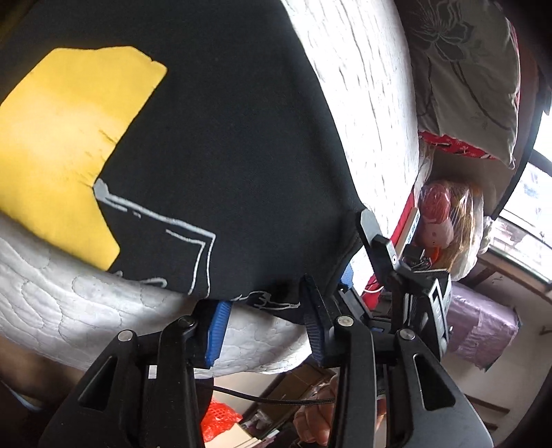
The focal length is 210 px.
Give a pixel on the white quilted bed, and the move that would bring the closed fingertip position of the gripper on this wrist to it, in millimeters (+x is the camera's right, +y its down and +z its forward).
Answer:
(104,311), offset (-74, 5, -59)

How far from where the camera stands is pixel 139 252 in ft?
0.202

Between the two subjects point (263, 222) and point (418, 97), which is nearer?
point (263, 222)

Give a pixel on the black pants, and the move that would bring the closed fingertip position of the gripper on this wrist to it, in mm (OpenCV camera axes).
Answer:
(221, 166), offset (-16, -57, -56)

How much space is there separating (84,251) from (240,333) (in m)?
0.122

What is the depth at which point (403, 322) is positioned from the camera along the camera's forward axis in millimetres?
118

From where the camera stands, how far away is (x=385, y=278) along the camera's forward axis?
0.419ft

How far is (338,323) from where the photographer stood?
7.6 centimetres

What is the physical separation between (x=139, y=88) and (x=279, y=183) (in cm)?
7.1

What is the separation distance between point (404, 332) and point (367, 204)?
17.3cm

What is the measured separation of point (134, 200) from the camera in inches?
2.15

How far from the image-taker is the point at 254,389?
1.424m

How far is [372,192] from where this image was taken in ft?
0.702

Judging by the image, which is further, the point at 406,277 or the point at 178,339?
the point at 406,277

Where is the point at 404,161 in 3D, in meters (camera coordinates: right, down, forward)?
(0.236, -0.109, 0.293)

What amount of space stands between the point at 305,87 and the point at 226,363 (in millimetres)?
192

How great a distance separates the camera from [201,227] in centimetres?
7.7

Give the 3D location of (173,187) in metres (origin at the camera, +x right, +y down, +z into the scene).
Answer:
(-0.030, -0.013, 0.064)

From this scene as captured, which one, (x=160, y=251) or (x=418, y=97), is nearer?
(x=160, y=251)
